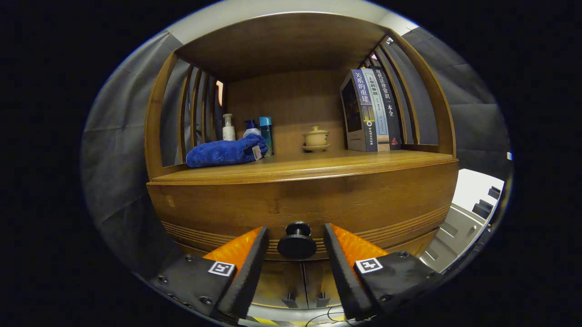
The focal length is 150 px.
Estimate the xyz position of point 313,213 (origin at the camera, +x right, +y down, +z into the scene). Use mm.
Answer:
(22, 60, 168)

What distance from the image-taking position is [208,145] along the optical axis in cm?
31.4

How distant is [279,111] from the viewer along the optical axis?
1.697 feet

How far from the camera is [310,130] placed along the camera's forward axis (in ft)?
1.719

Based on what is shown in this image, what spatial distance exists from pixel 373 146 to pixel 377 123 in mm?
65

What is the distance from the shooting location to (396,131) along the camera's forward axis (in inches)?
11.94

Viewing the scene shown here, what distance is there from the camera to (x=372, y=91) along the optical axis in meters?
0.288

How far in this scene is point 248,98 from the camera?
51.3 cm

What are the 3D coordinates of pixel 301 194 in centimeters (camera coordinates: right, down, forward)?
(0.7, 3.3, 16.5)

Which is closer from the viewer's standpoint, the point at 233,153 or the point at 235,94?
the point at 233,153

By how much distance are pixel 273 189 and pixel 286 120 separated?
0.427 metres

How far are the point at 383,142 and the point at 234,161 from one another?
1.124 ft

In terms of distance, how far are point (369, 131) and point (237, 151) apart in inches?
11.80

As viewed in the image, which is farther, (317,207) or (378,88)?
(378,88)

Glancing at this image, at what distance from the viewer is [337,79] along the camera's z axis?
480 millimetres

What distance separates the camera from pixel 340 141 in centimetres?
52.3

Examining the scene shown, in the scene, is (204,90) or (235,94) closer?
(204,90)

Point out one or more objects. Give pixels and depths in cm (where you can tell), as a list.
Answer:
- back panel (291, 109): 51.4 cm
- knob (297, 244)
- wooden top board (282, 43)
- countertop (291, 165)
- wooden cabinet (300, 200): 16.6 cm
